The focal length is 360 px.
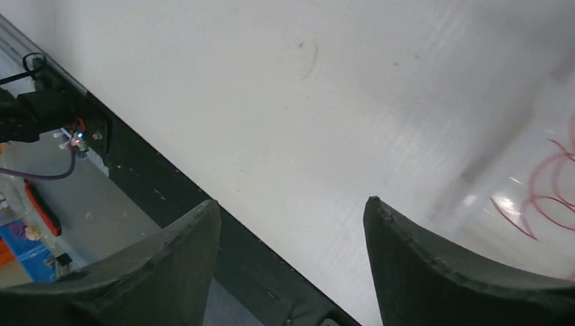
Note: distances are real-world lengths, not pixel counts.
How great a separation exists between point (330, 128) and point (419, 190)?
95 mm

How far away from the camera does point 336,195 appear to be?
0.346 m

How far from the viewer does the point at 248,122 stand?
1.234 feet

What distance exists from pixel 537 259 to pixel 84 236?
2.613 feet

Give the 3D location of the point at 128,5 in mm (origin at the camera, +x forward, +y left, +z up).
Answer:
(416, 186, 184)

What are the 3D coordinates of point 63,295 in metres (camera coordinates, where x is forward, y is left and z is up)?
(0.050, 0.032, -0.019)

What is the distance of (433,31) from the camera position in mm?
247

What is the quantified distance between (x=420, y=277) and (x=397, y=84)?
0.218 m

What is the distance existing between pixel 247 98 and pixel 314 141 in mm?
86

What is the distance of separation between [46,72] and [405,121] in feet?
1.895

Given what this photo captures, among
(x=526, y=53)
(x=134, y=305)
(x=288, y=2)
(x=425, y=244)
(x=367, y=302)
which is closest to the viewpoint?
(x=134, y=305)

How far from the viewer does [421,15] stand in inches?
9.74

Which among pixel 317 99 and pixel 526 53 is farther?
pixel 317 99

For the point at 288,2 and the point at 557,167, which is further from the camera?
the point at 288,2

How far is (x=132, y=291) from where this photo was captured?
0.227 ft

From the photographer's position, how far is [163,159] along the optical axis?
488mm

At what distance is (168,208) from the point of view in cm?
52.8

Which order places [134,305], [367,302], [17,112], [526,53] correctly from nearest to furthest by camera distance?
[134,305] → [526,53] → [367,302] → [17,112]

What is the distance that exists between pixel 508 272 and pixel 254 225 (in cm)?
37.2

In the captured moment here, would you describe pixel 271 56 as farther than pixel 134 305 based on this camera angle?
Yes

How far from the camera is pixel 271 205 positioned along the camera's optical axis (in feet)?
1.318

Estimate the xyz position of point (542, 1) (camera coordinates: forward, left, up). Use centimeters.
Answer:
(20.8, -15.4, 9.7)

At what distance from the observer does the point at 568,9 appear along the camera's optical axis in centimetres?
20.3
